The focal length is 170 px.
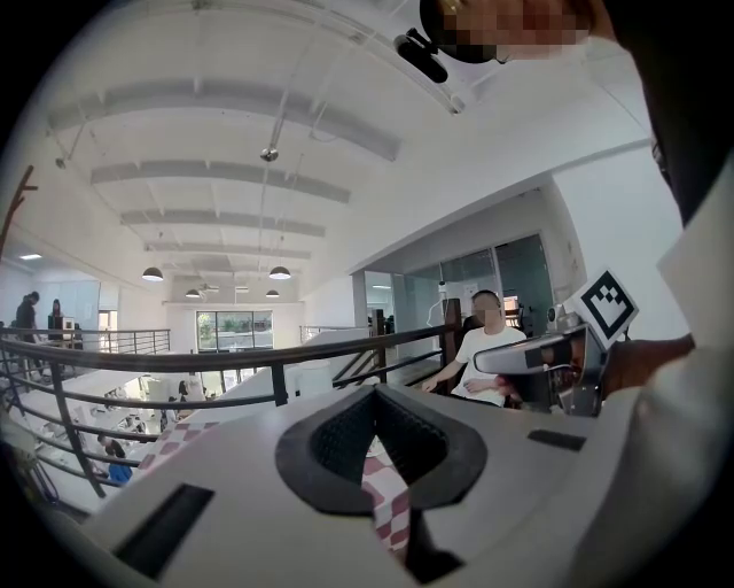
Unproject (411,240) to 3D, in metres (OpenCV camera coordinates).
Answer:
(0.578, -0.778, 2.318)

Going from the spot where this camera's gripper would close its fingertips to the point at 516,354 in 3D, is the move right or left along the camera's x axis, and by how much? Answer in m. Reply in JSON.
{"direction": "right", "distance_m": 0.140}

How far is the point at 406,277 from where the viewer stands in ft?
16.252

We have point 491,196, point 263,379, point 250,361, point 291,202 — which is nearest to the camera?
point 250,361

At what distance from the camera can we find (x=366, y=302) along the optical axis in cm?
409.5

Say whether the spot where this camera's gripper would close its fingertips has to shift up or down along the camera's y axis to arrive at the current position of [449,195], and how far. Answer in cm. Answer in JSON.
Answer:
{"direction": "up", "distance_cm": 113.8}

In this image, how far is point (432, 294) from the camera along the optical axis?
426.2cm

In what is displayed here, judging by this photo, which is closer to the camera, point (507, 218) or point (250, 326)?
point (507, 218)

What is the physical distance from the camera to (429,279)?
4.341m

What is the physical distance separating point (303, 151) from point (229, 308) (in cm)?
597.3

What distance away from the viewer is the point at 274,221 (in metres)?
3.969

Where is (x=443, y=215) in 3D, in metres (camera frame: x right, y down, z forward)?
(0.801, -0.883, 1.702)

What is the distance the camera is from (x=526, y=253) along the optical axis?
133.51 inches

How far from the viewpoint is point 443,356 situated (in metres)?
1.542

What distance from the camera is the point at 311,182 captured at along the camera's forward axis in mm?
3003

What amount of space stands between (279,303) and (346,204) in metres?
4.741

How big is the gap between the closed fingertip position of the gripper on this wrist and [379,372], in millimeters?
1104

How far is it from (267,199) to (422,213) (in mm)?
3284

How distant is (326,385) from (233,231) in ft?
17.210

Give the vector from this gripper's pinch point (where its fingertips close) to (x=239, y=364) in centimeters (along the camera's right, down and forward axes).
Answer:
(-60.1, 25.8, 53.3)

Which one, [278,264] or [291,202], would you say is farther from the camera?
[278,264]

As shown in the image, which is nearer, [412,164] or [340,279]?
[412,164]

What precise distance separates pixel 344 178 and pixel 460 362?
3.567 metres

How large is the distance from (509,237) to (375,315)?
9.200ft

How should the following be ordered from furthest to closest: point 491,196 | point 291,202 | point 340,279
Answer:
1. point 340,279
2. point 291,202
3. point 491,196

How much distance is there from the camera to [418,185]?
6.444 ft

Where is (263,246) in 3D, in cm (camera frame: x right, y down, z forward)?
(-343.0, -160.2, 492.5)
